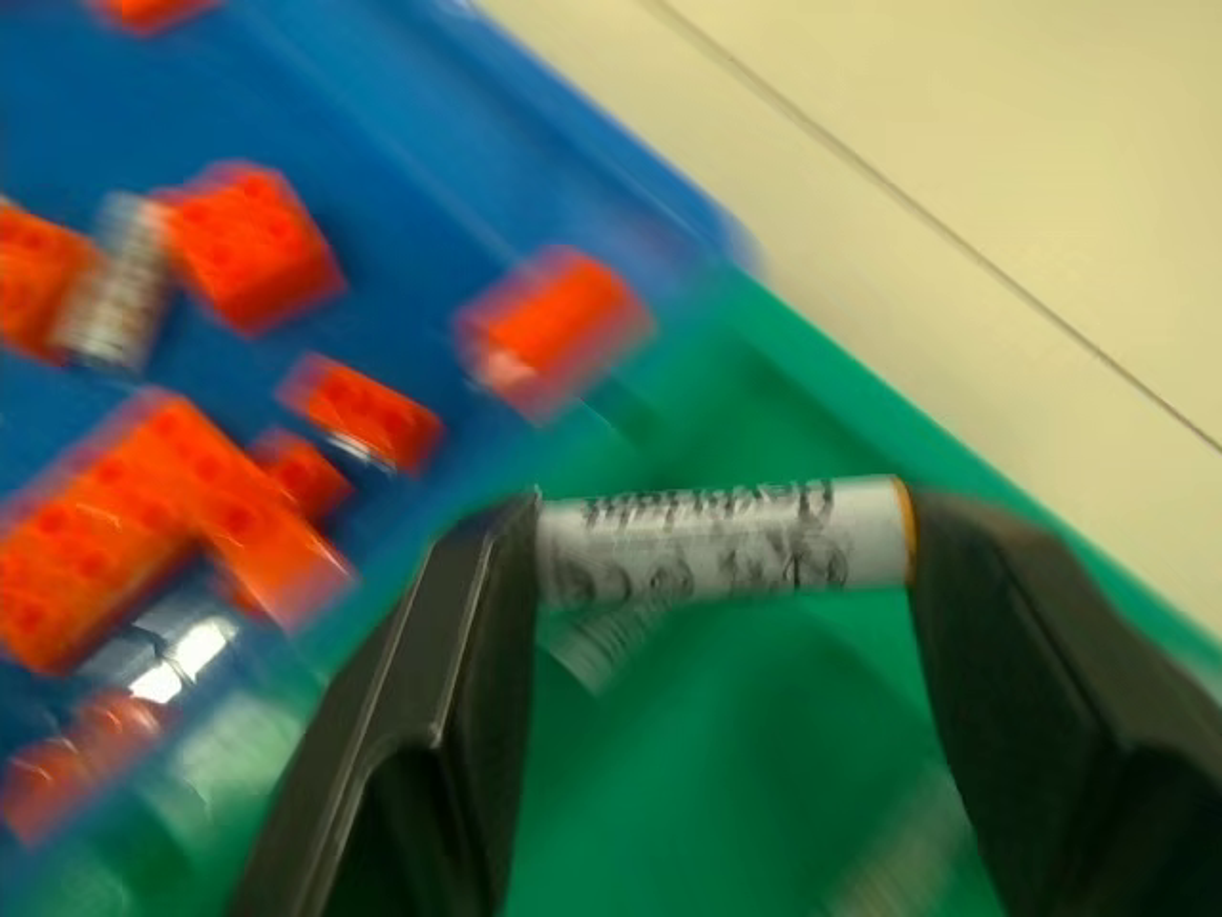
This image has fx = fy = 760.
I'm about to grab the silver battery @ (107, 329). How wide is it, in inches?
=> about 0.7 inches
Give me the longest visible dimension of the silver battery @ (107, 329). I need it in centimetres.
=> about 4.6 centimetres
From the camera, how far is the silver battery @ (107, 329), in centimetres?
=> about 18.7 centimetres
